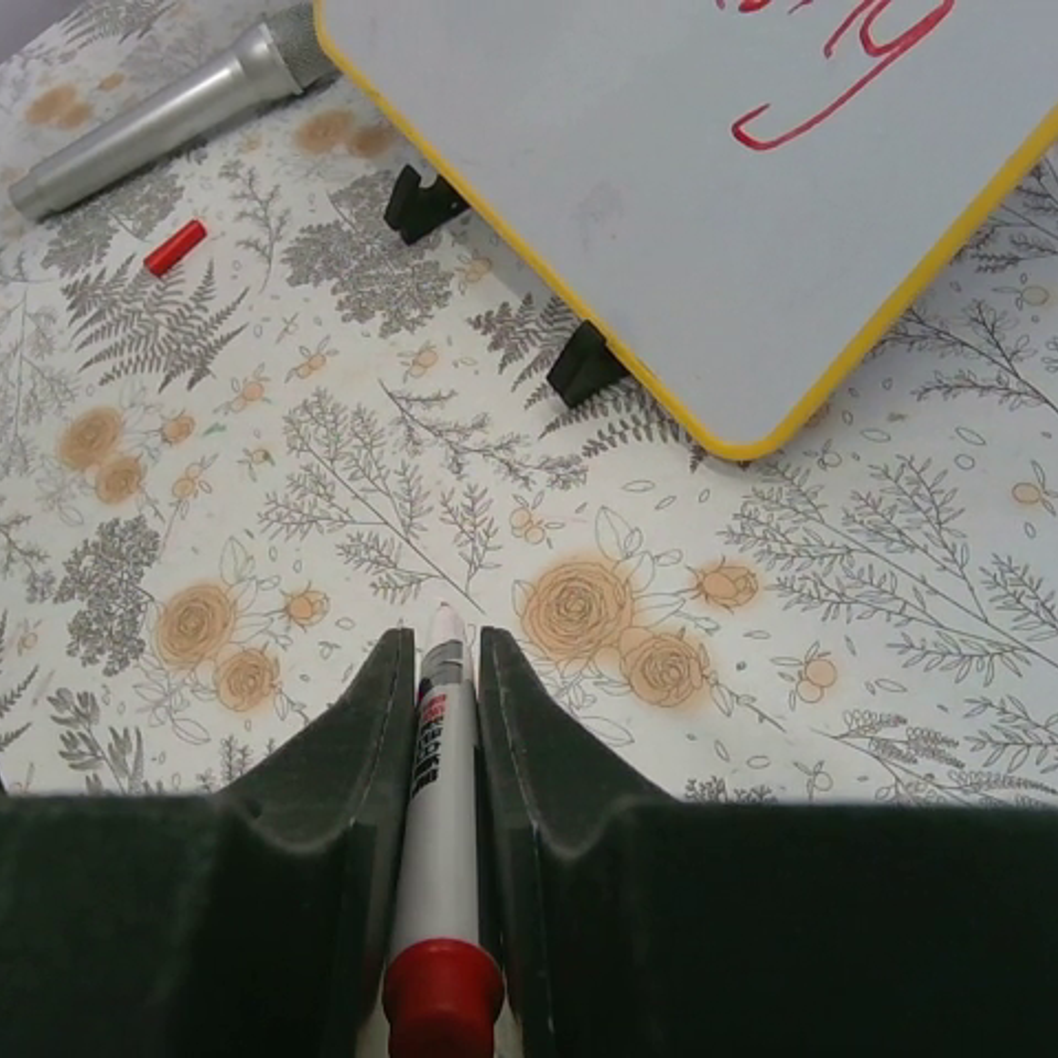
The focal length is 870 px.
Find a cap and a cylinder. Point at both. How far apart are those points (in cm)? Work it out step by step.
Cap: at (173, 245), depth: about 51.1 cm
Cylinder: at (162, 137), depth: about 55.5 cm
Gap in the image plane: about 8.8 cm
Depth gap = 55.5 - 51.1 = 4.4 cm
Total distance = sqrt(gap in the image plane^2 + depth gap^2) = sqrt(8.8^2 + 4.4^2) = 9.8 cm
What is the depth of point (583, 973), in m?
0.053
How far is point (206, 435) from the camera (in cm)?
43.9
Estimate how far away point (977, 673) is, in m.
0.278
